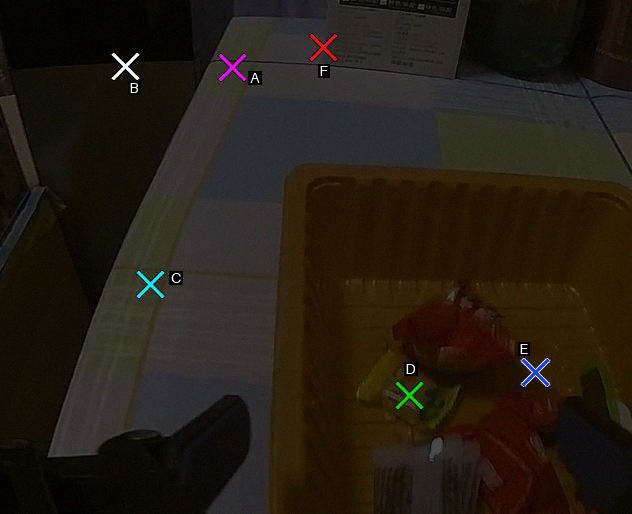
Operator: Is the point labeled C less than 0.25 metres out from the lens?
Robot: nope
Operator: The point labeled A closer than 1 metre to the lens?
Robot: yep
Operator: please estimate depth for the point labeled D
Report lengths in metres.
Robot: about 0.280 metres
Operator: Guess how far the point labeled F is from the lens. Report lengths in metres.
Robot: about 0.595 metres
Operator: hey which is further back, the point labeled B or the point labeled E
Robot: the point labeled B
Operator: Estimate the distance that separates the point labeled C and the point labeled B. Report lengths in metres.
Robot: about 0.548 metres
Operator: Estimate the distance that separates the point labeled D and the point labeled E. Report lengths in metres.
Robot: about 0.081 metres
